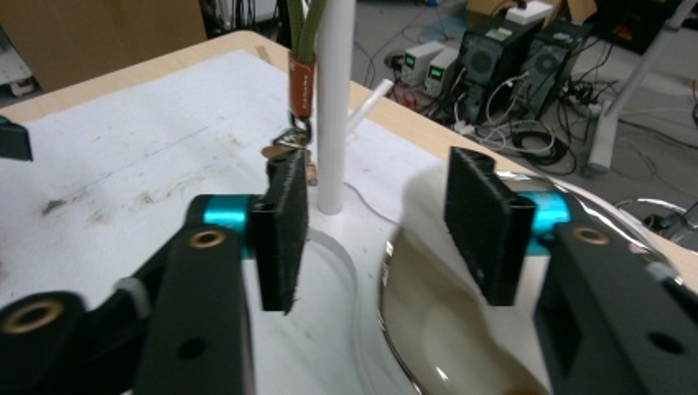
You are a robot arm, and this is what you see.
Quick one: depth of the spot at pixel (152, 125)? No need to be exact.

377 mm

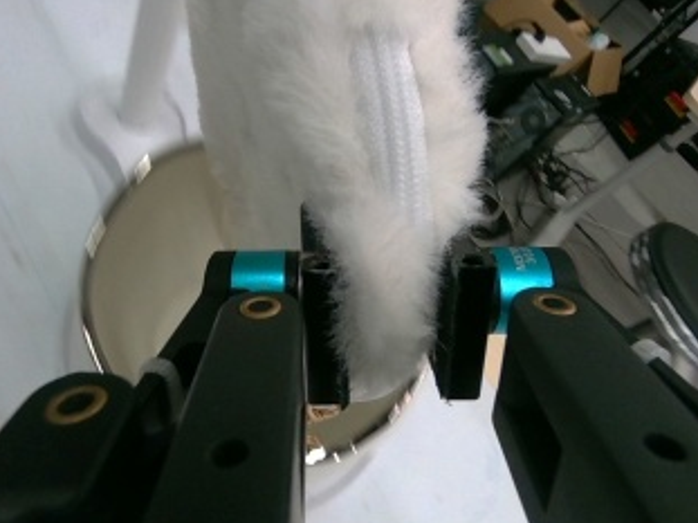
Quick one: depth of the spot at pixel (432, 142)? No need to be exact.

95 mm

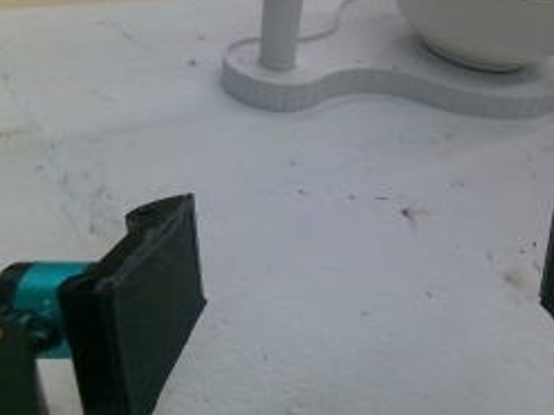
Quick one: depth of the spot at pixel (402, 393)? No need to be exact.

148 mm

